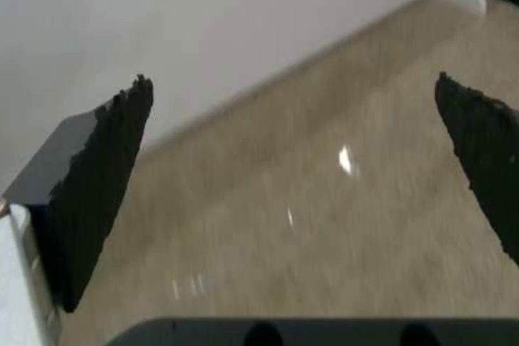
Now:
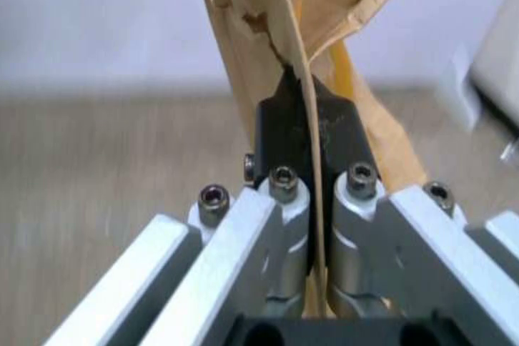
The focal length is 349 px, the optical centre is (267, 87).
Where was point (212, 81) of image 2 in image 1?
[235, 91]
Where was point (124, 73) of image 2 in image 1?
[149, 129]
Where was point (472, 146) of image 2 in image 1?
[490, 30]
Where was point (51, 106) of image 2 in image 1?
hidden
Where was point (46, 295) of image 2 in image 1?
out of view
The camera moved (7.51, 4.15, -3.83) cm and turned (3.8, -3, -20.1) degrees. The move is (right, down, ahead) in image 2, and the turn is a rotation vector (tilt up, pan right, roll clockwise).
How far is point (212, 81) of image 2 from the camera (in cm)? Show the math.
In image 1: (235, 91)
Lens distortion: small
Without the rotation = (235, 91) rotated by (-3.8, 3, 20.1) degrees = (250, 106)
Parallax in x = 250 - 212 = 38 px
Pixels from centre = 250 - 267 = -17 px
Depth = (focal length * move right - pixels from centre * move ahead) / parallax = (349 * 7.51 - (-17) * (-3.83)) / 38 = (2620.99 - 65.11) / 38 = 2555.88 / 38 = 67.3 cm
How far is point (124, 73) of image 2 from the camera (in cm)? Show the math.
In image 1: (149, 129)
Lens distortion: small, but non-square pixels can throw off triangulation
Depth by eye ~ 59.9 cm
